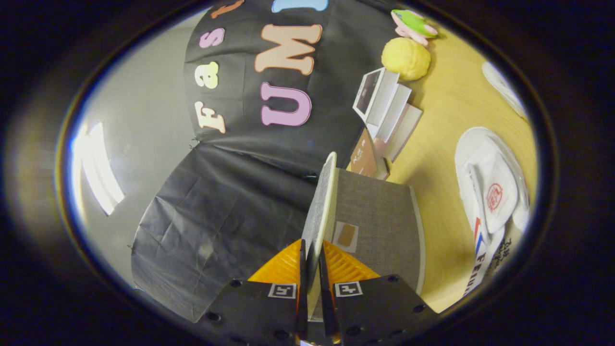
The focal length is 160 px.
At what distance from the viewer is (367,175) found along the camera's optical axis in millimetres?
450

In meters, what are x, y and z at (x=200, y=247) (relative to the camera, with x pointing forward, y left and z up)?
(0.655, 0.638, -0.449)

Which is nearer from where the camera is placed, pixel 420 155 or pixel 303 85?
pixel 420 155

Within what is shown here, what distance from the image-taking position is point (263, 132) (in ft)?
3.26

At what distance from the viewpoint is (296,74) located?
0.63m

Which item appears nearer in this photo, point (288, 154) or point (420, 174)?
point (420, 174)

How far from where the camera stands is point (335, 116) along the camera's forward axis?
2.630 feet

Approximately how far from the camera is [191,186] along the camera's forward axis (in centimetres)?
93.5

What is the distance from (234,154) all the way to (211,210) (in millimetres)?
576

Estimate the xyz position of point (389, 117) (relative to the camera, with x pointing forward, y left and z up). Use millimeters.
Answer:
(311, -184, 166)

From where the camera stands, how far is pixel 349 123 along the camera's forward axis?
0.81m

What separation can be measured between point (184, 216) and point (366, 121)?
3.747 ft

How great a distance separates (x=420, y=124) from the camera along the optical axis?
27.5cm

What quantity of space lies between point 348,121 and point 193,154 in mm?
1378

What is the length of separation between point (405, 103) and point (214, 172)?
4.147ft

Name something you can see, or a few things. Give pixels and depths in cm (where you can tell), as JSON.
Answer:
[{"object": "small square black-and-white marker tag", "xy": [347, 289], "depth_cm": 5.6}, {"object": "storage box", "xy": [380, 225], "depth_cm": 18.2}, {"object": "box lid", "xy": [321, 202]}]

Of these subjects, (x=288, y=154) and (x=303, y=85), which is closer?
(x=303, y=85)

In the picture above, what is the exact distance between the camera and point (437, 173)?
0.669 feet
